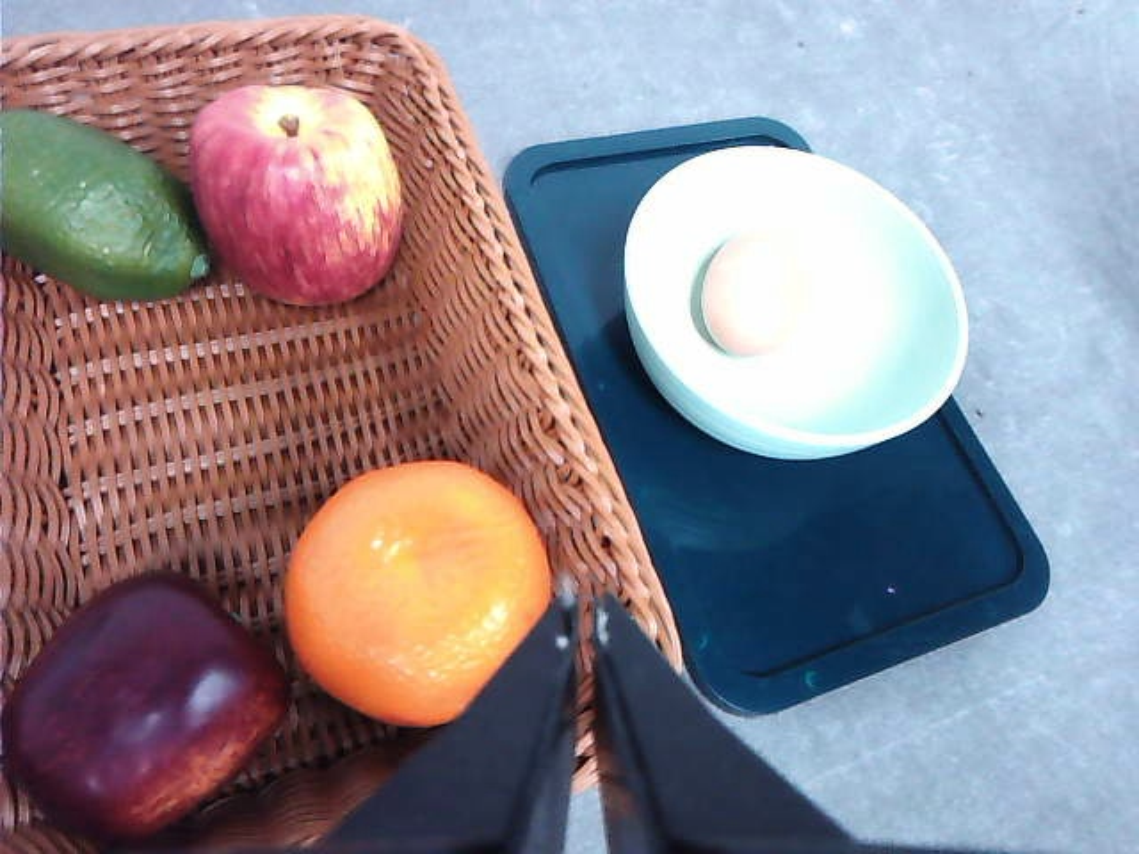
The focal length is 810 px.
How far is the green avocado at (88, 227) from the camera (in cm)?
27.7
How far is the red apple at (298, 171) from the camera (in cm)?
28.5
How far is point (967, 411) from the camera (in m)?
0.38
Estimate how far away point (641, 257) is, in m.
0.31
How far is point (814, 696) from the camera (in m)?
0.30
